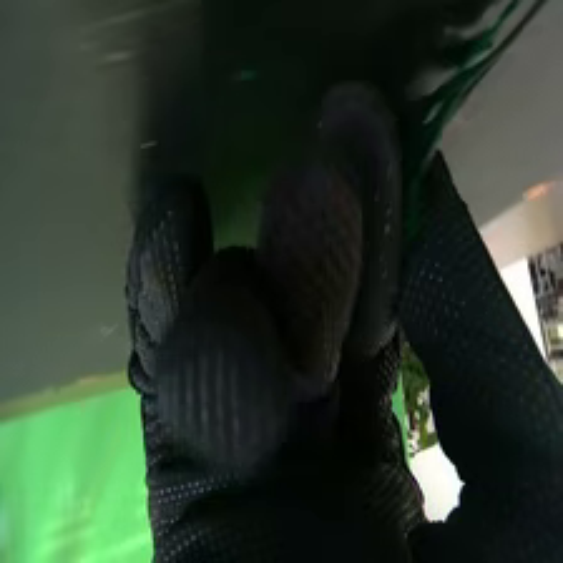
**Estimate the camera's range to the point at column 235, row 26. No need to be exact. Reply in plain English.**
3 inches or so.

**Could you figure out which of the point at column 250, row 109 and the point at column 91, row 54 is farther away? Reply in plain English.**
The point at column 250, row 109 is farther.

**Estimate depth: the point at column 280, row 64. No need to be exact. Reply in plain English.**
3 inches or so.

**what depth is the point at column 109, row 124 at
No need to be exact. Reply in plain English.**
Estimated at 3 inches.

